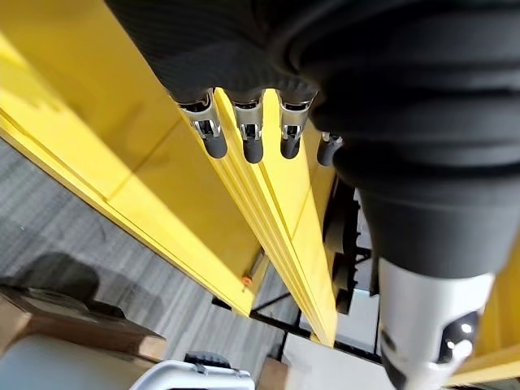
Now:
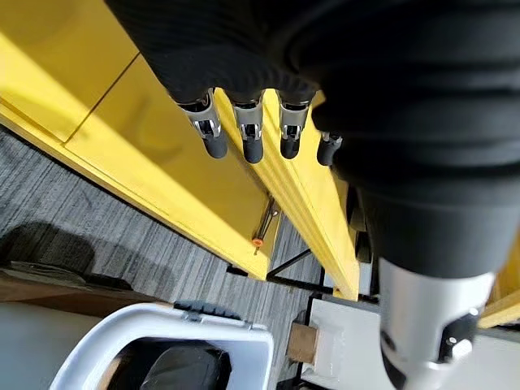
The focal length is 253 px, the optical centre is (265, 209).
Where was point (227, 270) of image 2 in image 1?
[212, 303]
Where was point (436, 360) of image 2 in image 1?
on the gripper
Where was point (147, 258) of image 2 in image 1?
[143, 288]
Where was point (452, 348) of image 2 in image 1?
on the gripper
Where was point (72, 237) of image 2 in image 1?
[83, 267]
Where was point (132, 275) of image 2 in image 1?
[127, 303]
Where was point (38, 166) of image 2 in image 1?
[68, 203]
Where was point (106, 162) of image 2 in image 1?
[135, 215]
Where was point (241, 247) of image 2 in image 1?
[231, 286]
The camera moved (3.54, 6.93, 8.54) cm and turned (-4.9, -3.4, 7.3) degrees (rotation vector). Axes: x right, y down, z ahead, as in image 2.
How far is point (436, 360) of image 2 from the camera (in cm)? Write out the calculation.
Same point in image 1: it moves with the camera, so can't triangulate
Depth by eye ≈ 6.7 cm
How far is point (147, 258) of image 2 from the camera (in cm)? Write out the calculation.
Same point in image 1: (143, 288)
Lens distortion: small
Without the rotation = (143, 288) rotated by (4.9, 3.4, -7.3) degrees = (173, 276)
Shift in x = 173 − 147 = 26 px
Pixels from centre = 173 − 265 = -92 px
Depth = (focal length × move right − pixels from centre × move ahead) ÷ shift = (253 × 3.54 − (-92) × 8.54) ÷ 26 = (895.62 − (-785.68)) ÷ 26 = 1681.3 ÷ 26 = 64.7 cm
